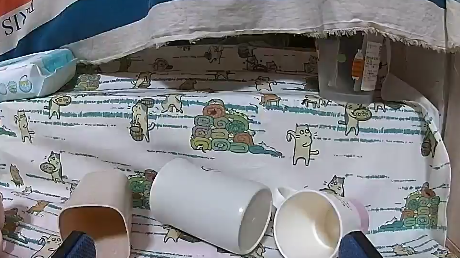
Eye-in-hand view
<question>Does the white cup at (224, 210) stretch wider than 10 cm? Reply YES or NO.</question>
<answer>NO.</answer>
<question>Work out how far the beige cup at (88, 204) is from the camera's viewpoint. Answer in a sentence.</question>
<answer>The beige cup at (88, 204) sits about 24.8 cm away.</answer>
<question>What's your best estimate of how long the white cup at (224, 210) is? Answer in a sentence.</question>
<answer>It measures roughly 13.1 cm.</answer>
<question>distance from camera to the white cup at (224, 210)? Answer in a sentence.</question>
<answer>That's 26.9 cm.</answer>
